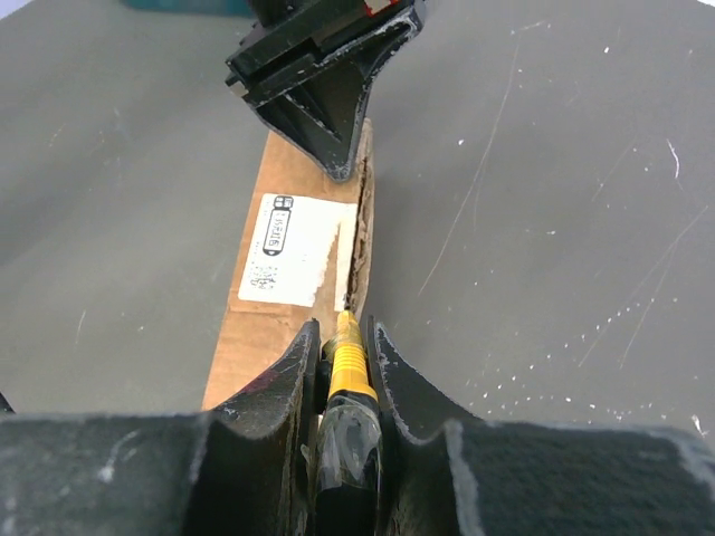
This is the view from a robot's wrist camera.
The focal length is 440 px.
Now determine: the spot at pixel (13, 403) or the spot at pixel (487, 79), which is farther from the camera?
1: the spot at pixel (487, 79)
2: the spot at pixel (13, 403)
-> 1: the spot at pixel (487, 79)
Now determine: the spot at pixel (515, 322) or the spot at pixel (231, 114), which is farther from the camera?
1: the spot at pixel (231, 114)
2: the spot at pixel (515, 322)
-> 1: the spot at pixel (231, 114)
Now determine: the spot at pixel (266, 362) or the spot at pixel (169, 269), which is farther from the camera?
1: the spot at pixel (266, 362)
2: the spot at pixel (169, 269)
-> 2: the spot at pixel (169, 269)
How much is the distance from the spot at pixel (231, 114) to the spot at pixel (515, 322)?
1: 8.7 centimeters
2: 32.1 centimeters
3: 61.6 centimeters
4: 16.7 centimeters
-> 2: 32.1 centimeters
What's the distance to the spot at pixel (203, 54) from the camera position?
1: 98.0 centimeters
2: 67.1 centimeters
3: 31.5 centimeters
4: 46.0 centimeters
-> 4: 46.0 centimeters
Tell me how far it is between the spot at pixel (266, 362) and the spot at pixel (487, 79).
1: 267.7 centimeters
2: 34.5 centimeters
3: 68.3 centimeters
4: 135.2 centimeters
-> 2: 34.5 centimeters
